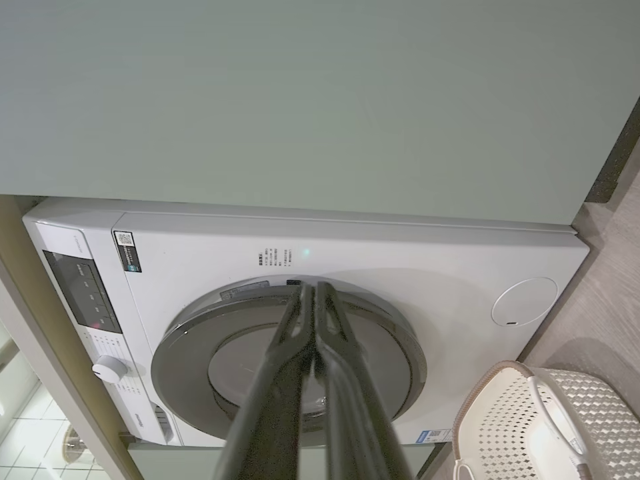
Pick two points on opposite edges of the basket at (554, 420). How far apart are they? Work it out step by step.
True size ≈ 28.3 cm
Edge pixels: (456, 420), (637, 420)
Size in the image = 637 − 456 = 181 px
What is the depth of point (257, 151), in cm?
37.7
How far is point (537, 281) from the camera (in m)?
0.511
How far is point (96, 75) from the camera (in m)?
0.333
